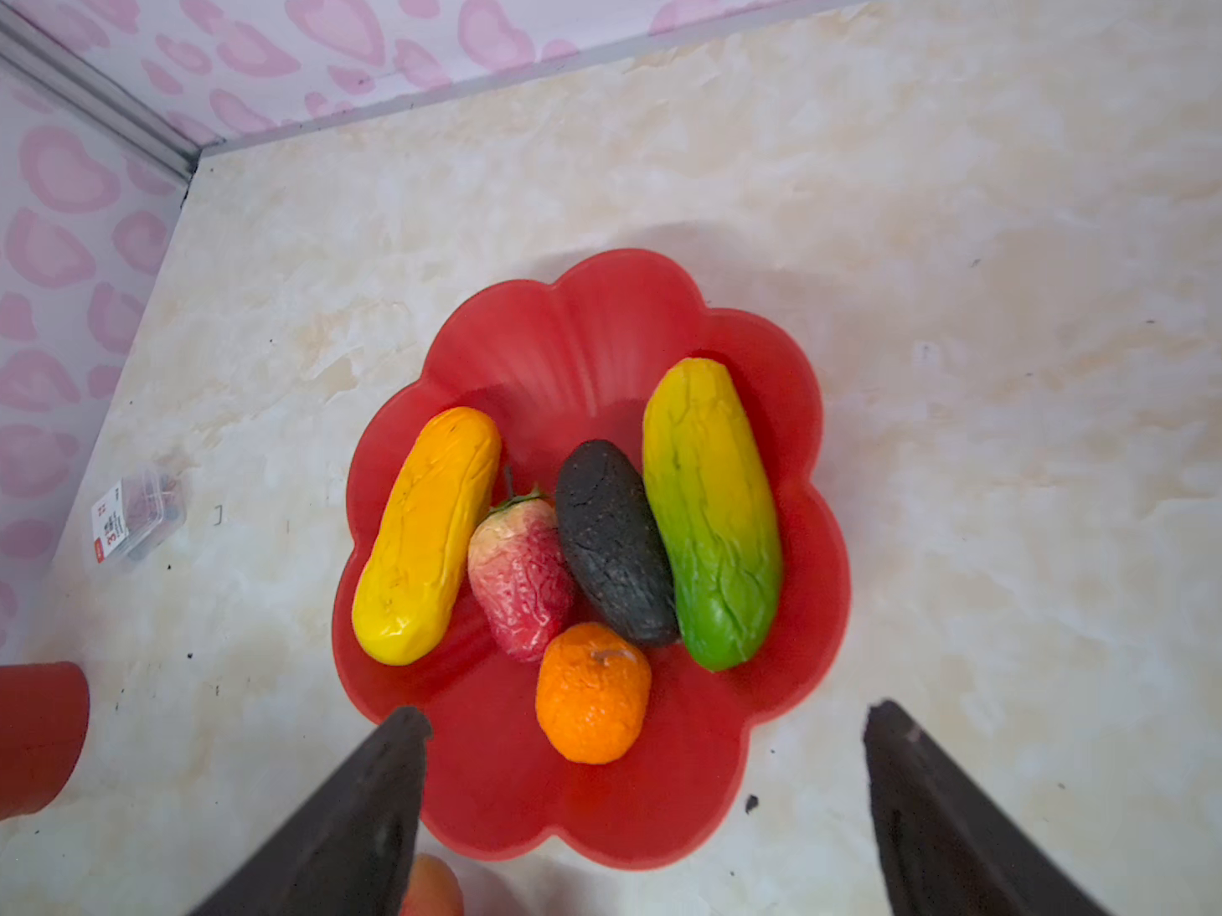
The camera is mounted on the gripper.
Shifting my gaze from the long yellow fruit at pixel (407, 589) to the papaya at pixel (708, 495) in this shot, do my eyes move left or right?
Answer:
right
From the camera, which is not to the right of the other, the papaya or the long yellow fruit at pixel (407, 589)?
Answer:
the long yellow fruit
